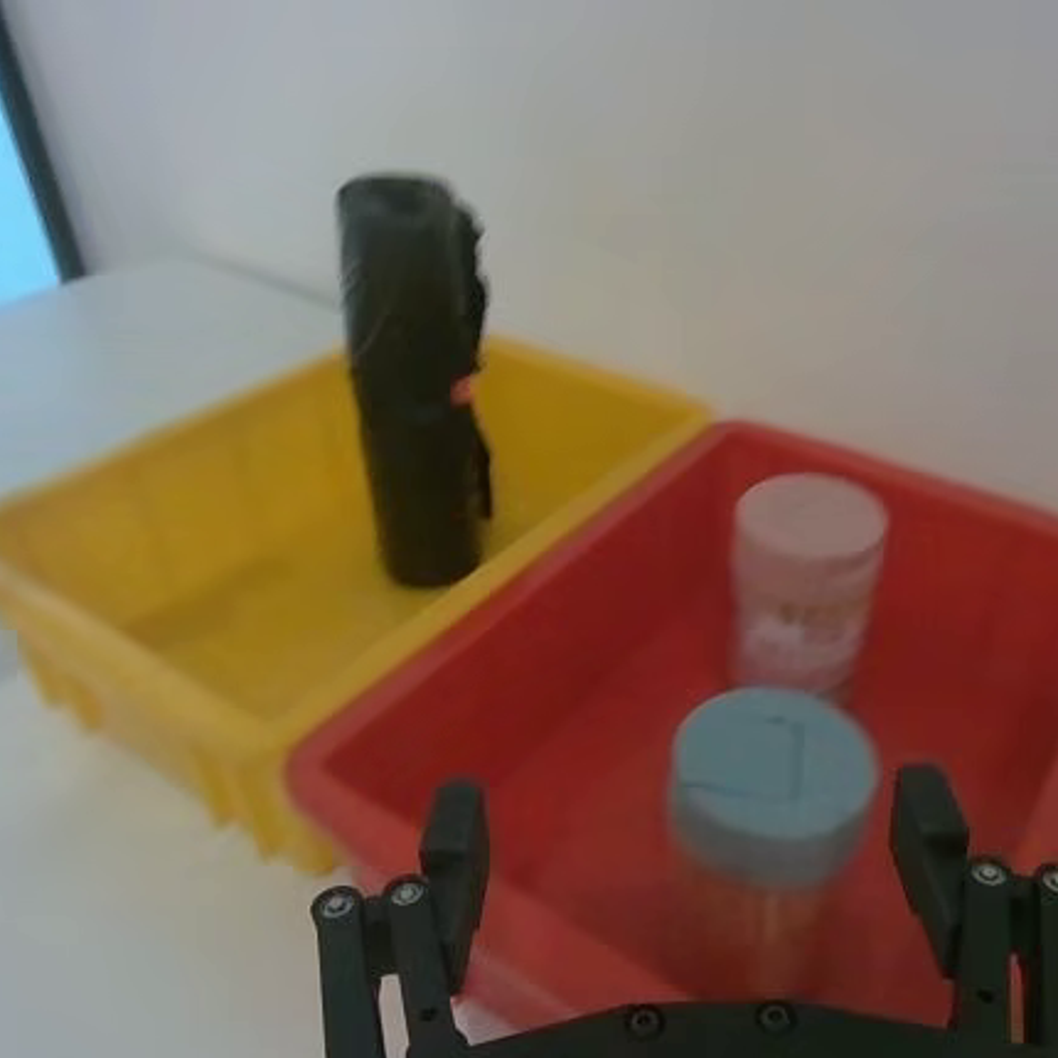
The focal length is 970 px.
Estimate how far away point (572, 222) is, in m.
0.521
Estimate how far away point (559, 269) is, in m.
0.545
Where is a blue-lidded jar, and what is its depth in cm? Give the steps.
Position in the image: (776, 788)
Opposite edges: (677, 842), (859, 842)
Size in pixels = 859 - 677 = 182 px
Actual size ~ 4.3 cm
Distance = focal length * actual size / size in pixels = 970 * 4.3 / 182 = 22.9 cm
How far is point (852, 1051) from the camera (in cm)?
10.5
